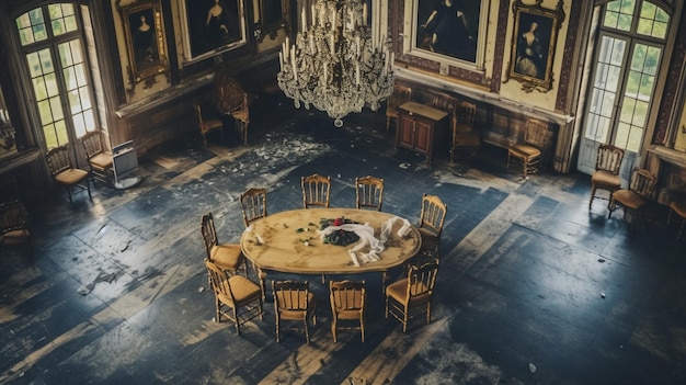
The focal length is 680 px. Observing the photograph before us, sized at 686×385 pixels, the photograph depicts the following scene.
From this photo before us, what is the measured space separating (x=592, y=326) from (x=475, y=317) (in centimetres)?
136

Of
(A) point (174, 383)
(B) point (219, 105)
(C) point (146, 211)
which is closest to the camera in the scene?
(A) point (174, 383)

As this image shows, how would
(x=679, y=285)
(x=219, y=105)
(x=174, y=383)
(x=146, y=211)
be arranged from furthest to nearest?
(x=219, y=105)
(x=146, y=211)
(x=679, y=285)
(x=174, y=383)

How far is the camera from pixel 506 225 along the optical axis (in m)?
9.93

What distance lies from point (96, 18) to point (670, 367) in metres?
8.97

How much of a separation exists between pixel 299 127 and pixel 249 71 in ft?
5.23

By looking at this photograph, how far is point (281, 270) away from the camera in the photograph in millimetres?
7891

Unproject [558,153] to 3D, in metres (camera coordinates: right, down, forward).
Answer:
(3.52, -0.65, 11.17)

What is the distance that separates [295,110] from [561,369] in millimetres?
7794

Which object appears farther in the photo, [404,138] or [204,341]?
[404,138]

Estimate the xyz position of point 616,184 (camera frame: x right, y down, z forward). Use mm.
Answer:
(4062, -114, 10141)

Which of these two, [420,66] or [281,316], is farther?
[420,66]

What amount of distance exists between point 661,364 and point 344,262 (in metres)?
3.67

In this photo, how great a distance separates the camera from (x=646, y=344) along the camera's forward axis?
7766mm

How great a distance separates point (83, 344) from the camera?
25.5 ft

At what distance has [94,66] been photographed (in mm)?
10602

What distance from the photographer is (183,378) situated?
7.33 metres

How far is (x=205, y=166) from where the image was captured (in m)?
11.5

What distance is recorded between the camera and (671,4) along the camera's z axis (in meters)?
9.17

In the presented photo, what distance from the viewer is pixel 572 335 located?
791 cm

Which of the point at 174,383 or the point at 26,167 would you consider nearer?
the point at 174,383

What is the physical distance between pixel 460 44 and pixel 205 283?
5963mm

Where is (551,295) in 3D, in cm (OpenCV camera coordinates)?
(261, 129, 854)
